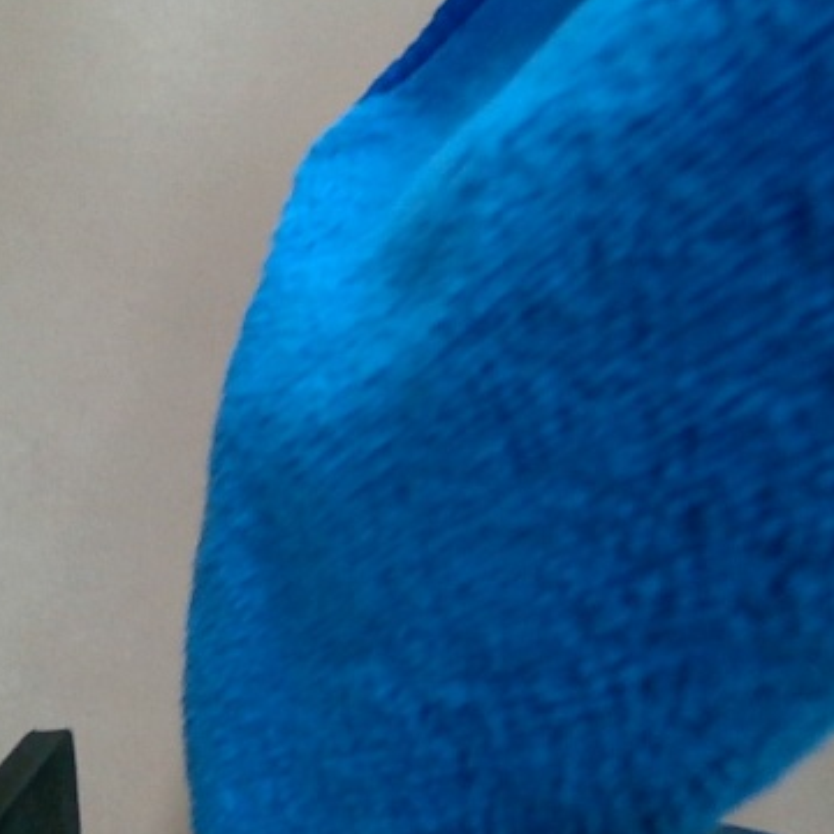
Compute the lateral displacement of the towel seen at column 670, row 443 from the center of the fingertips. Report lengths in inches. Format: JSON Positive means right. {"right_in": 1.9}
